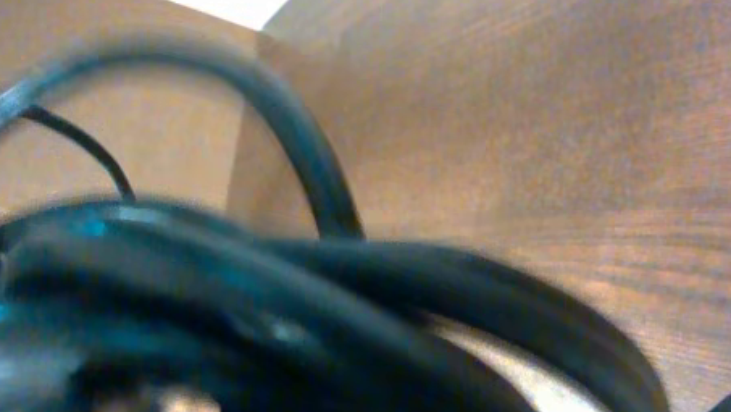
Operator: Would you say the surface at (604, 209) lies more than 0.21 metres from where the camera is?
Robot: yes
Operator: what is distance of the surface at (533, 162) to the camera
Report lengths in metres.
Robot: about 0.317 metres
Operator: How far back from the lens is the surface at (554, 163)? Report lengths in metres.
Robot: about 0.303 metres
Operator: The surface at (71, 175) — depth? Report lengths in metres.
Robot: about 0.811 metres
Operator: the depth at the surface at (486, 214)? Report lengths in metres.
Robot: about 0.344 metres
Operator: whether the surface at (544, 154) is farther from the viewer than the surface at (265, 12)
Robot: no
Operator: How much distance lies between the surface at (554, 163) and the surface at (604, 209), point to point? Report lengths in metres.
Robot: about 0.045 metres
